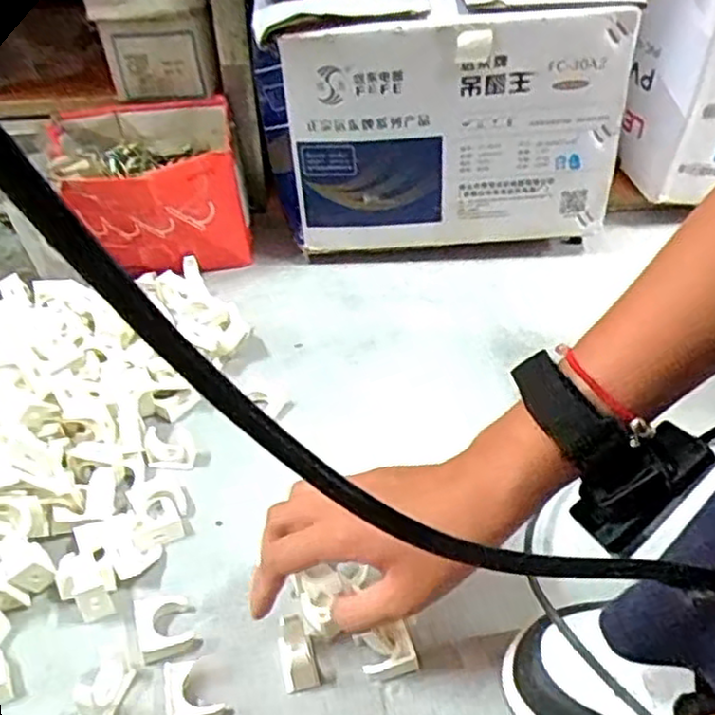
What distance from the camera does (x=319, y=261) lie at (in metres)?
0.72

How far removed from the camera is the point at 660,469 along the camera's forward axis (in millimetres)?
339

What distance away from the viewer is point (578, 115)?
624 millimetres

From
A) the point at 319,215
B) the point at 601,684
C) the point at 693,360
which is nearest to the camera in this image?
the point at 693,360

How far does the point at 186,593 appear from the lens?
1.479 feet

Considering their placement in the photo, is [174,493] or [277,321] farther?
[277,321]

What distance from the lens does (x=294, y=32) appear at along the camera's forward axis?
22.60 inches

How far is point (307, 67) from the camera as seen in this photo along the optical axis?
59.4 cm

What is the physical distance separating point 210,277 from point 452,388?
0.27m

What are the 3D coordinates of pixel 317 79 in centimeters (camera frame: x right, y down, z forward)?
(-3.3, -23.0, 60.1)

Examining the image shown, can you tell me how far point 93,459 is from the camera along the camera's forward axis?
1.647ft

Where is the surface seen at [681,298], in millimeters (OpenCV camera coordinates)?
(140, -26, 315)

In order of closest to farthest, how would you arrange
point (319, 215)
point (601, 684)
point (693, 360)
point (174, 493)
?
1. point (693, 360)
2. point (601, 684)
3. point (174, 493)
4. point (319, 215)

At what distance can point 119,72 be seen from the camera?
715mm

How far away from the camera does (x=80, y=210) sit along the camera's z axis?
626mm

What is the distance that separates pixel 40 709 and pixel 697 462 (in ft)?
1.22

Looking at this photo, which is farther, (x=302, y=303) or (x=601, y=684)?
(x=302, y=303)

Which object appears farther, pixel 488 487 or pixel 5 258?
pixel 5 258

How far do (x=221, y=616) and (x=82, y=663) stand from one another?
0.08 meters

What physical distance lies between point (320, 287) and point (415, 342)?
0.12 m

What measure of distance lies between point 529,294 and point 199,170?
32.0 centimetres

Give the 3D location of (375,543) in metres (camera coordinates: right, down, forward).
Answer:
(0.009, 0.090, 0.352)

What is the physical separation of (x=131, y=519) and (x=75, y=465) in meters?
0.06
